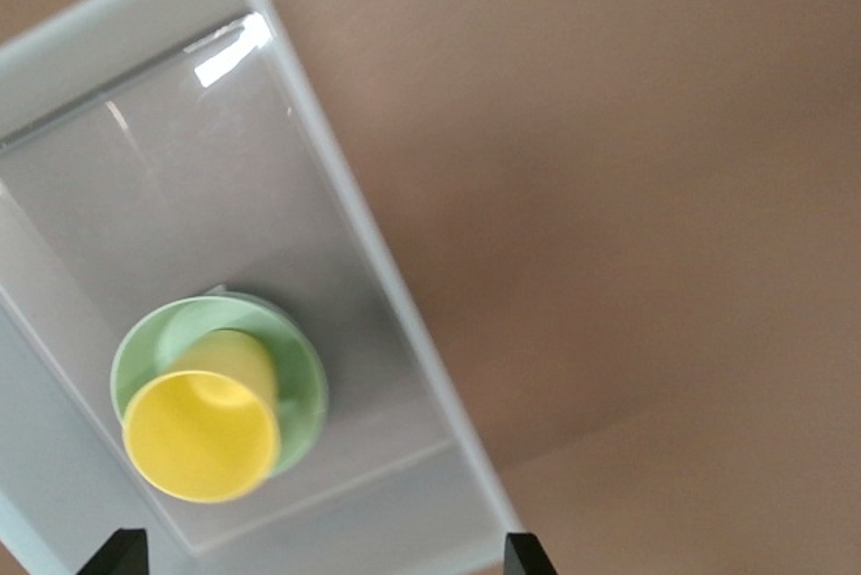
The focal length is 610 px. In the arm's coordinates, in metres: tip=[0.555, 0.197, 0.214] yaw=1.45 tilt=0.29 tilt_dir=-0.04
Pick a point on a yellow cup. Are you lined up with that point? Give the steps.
Yellow cup: pixel (201, 430)
Where the gripper would land: (340, 282)
Error right in the picture ~ -0.083 m
Error up in the picture ~ -0.072 m
Picture right, in the arm's axes = (cos(yaw), sin(yaw)) = (cos(1.45), sin(1.45)) = (0.121, 0.993)
Picture up, in the arm's axes = (-sin(yaw), cos(yaw)) = (-0.993, 0.121)
Move = error right * picture right + error up * picture up = -0.083 * (0.121, 0.993) + (-0.072) * (-0.993, 0.121) = (0.061, -0.091) m
Goal = tip + move = (0.555, 0.197) + (0.061, -0.091) = (0.616, 0.106) m
Length of the move = sqrt(0.061**2 + (-0.091)**2) = 0.110 m
Lined up (within 0.02 m)? 0.110 >= 0.02, so no
